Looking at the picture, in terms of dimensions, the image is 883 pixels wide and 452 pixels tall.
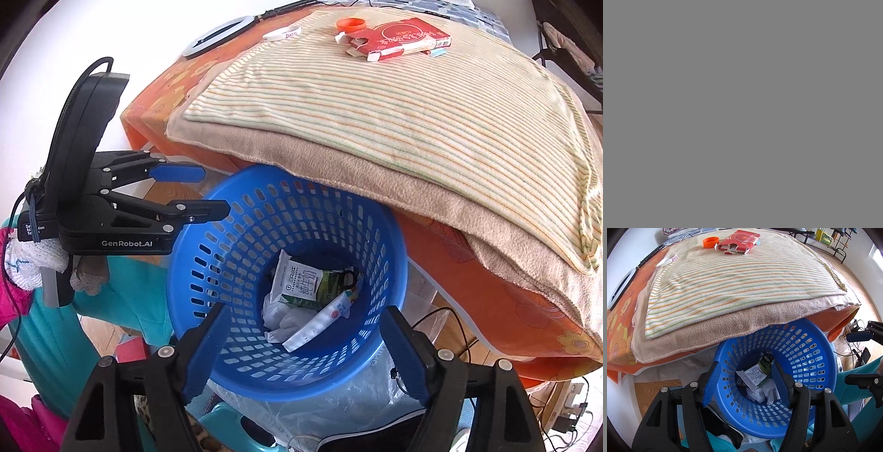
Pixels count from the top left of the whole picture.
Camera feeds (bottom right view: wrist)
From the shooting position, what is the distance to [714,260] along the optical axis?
0.173 metres

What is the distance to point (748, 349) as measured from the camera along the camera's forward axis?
1.153 feet

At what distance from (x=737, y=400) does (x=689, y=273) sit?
297 millimetres

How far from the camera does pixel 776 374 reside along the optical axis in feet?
0.336

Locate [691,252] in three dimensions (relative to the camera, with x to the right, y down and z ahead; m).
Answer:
(-0.146, -0.229, 0.193)

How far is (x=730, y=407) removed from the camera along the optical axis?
0.510 feet

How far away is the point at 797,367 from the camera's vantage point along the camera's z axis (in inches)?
12.28

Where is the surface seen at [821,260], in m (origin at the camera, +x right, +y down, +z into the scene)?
(0.306, -0.308, 0.260)

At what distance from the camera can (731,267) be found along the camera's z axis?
0.164 meters

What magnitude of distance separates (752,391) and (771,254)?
399mm

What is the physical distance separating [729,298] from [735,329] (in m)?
0.043

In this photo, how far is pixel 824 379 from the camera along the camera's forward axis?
0.181 metres

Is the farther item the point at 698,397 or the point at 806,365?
the point at 806,365

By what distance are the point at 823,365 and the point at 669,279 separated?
0.389 metres

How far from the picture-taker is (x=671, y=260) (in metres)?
0.184

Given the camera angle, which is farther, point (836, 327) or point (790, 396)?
point (836, 327)

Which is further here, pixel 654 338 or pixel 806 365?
pixel 806 365
